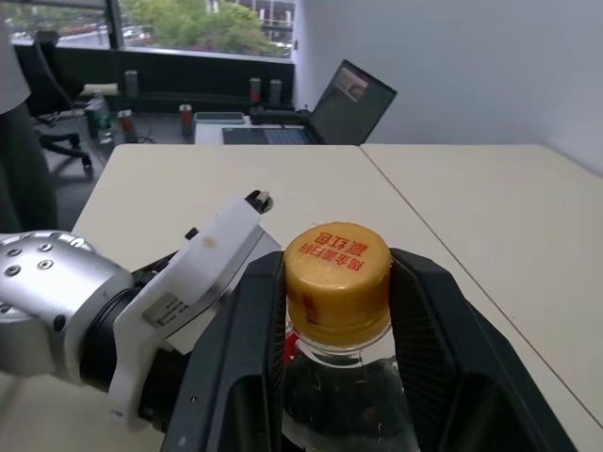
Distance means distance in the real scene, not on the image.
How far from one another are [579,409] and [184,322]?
0.30m

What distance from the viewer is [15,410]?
0.24 m

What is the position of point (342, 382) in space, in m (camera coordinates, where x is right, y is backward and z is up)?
(0.013, -0.107, -0.046)

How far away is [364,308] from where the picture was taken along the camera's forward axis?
8.7 centimetres

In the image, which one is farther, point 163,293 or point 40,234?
point 40,234

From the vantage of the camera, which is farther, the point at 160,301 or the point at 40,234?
the point at 40,234

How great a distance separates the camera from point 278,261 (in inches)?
3.50

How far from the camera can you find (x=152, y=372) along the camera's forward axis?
147 mm

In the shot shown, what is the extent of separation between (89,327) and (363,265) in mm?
131

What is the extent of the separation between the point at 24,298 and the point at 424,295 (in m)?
0.17

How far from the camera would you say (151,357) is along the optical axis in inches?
5.53

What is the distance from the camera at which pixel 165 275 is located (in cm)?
11.5

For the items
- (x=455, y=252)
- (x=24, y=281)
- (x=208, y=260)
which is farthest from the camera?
(x=455, y=252)

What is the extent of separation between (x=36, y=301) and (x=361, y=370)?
5.45 inches

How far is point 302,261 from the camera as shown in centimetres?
9.3

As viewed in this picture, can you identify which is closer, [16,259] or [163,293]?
[163,293]

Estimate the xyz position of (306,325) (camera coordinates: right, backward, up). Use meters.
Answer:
(0.002, -0.092, -0.025)

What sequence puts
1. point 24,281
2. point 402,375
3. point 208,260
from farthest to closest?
point 24,281 → point 208,260 → point 402,375

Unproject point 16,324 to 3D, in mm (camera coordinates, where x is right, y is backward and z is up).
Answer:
(-117, -151, -41)

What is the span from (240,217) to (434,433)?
8.9cm

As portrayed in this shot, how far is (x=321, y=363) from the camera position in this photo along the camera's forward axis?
10.3cm

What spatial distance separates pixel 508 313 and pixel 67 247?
361 millimetres

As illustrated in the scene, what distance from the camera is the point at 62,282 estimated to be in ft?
0.53
